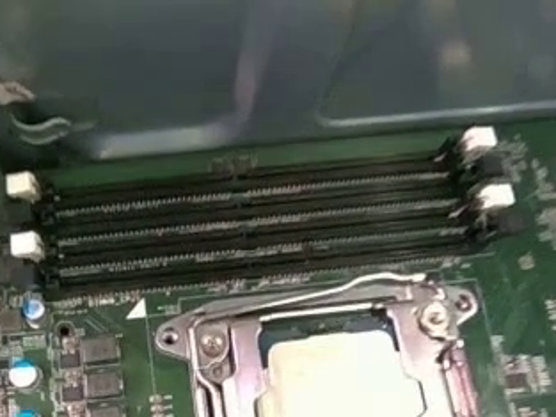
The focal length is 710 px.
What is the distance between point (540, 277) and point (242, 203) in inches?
3.94

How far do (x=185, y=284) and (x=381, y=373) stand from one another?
0.213ft

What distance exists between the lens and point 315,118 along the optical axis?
0.24 meters

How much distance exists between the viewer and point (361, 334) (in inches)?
8.51

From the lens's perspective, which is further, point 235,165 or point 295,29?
point 235,165

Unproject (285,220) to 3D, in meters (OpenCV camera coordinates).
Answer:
(0.002, 0.004, 0.235)

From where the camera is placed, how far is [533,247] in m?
0.25

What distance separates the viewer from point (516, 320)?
0.772 ft

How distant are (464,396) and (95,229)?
4.88 inches

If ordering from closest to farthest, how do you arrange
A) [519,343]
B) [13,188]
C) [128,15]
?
[128,15], [13,188], [519,343]

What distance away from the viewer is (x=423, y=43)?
211 mm

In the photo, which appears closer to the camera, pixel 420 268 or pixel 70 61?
pixel 70 61

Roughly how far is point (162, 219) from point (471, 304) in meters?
0.10

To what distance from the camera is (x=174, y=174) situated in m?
0.23

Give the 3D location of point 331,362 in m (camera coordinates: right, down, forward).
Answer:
(0.015, 0.046, 0.211)

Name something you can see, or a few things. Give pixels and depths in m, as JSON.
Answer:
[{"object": "cover", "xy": [453, 394], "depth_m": 0.216}, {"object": "cpu", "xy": [341, 401], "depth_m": 0.207}]

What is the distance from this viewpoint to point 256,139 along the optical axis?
0.798 ft

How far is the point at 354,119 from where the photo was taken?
246 millimetres
